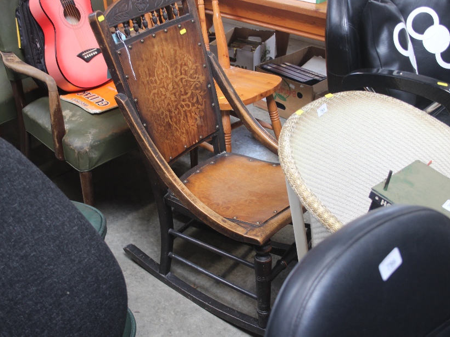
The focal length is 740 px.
camera depth of the wooden chair leg near [263, 282] - 2.14 m
depth to the rocking chair seat near [242, 192] - 2.28 m
the cardboard box near [293, 88] camera range - 3.31 m
direct distance the green vinyl seat cushion near [81, 133]–the rocking chair armrest near [173, 177] - 0.47 m
point [378, 107] observed depth - 1.94 m
